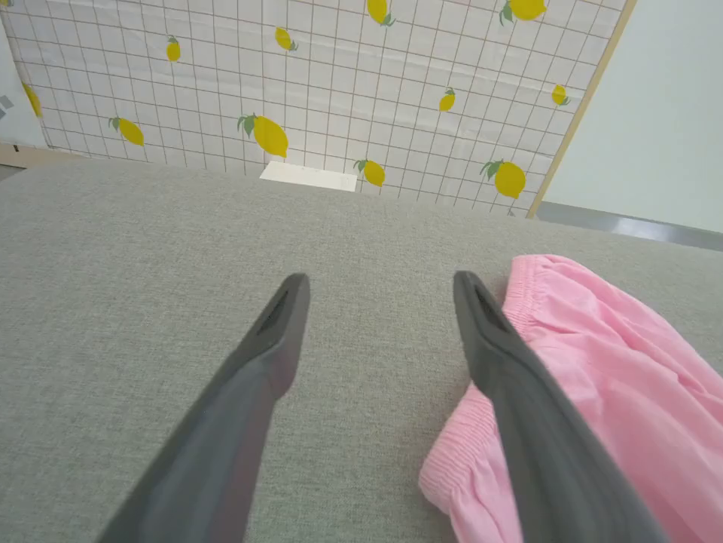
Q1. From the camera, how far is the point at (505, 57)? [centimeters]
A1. 72 cm

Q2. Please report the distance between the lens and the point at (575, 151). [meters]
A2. 1.00 m

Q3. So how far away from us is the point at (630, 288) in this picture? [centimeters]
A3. 33 cm

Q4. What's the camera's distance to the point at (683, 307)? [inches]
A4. 13 in

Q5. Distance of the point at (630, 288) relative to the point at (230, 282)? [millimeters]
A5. 348 mm

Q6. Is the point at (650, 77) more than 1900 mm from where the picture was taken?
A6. nope

